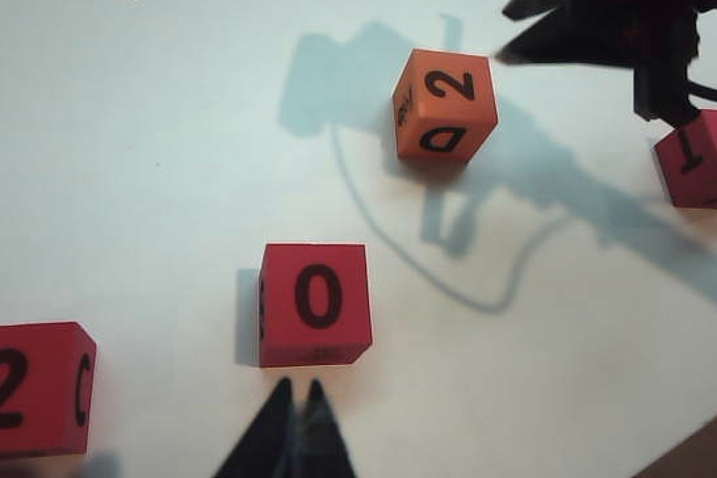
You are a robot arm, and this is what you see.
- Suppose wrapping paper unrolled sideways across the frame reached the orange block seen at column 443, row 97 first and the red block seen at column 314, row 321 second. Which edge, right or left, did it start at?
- Right.
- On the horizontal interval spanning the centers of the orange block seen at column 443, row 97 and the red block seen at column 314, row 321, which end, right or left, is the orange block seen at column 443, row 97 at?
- Right.
